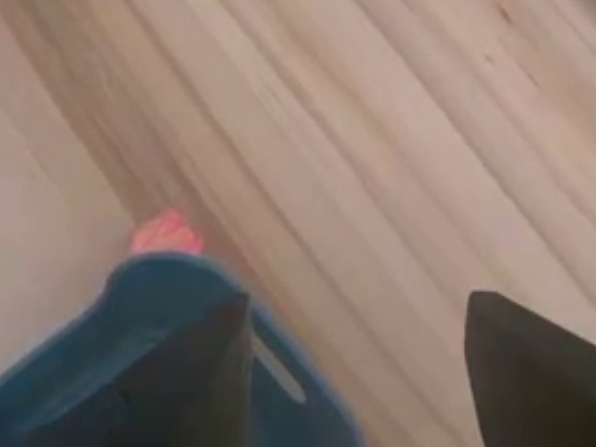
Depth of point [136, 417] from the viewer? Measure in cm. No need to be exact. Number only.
7

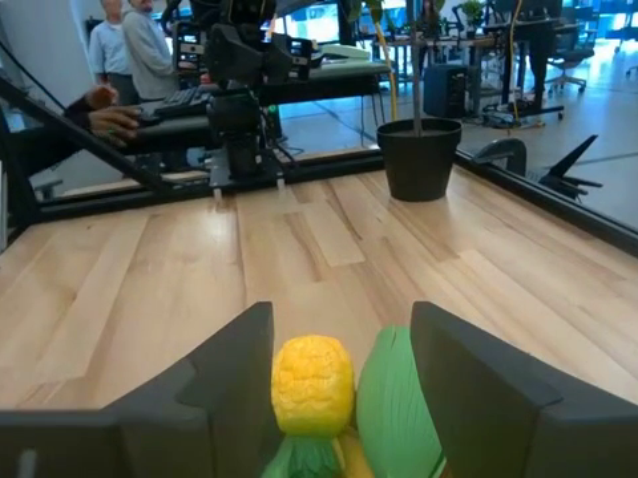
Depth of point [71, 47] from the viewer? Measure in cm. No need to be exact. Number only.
222

